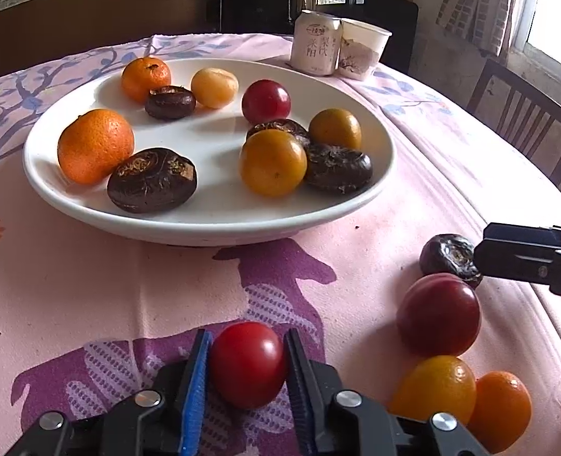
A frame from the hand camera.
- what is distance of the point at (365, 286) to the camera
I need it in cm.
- 16.0cm.
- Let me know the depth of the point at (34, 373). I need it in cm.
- 9.4cm.
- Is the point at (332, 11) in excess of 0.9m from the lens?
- Yes.
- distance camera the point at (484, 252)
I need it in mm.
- 139mm.
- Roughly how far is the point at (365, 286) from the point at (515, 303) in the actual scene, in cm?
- 11.7cm.
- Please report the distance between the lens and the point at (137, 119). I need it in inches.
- 9.2in.
